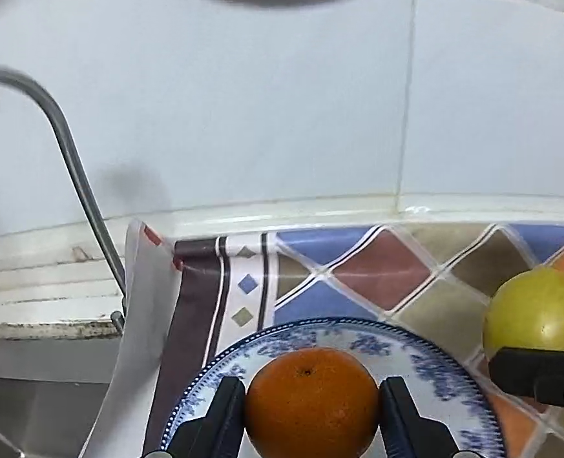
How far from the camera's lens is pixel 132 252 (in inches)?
10.99

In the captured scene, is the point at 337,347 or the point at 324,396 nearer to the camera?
the point at 324,396

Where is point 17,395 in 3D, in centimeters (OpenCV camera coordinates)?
(-25.5, 14.4, 29.0)

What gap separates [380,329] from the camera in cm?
28.3

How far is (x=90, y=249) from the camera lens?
0.363 m

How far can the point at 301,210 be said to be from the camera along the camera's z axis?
351 mm

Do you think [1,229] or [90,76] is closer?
[90,76]

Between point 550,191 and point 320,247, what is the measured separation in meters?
0.244

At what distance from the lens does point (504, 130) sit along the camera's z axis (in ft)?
0.988

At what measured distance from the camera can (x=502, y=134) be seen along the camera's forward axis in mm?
303

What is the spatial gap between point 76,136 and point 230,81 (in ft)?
0.464

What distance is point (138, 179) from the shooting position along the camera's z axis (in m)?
0.333

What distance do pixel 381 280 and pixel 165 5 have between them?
0.287 meters

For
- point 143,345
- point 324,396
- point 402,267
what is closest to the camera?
point 324,396

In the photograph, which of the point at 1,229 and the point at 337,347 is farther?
the point at 1,229

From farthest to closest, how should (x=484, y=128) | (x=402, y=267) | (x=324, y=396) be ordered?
(x=402, y=267) > (x=484, y=128) > (x=324, y=396)

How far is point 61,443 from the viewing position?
25.5 cm

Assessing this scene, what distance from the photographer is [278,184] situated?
340 millimetres

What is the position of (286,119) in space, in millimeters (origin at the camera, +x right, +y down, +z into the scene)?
(3, -86, 305)

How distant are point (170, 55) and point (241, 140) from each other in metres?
0.090

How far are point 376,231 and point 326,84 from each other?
0.425 feet

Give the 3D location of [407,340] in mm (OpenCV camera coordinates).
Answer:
(92, 81, 272)

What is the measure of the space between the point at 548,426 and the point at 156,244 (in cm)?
33.3
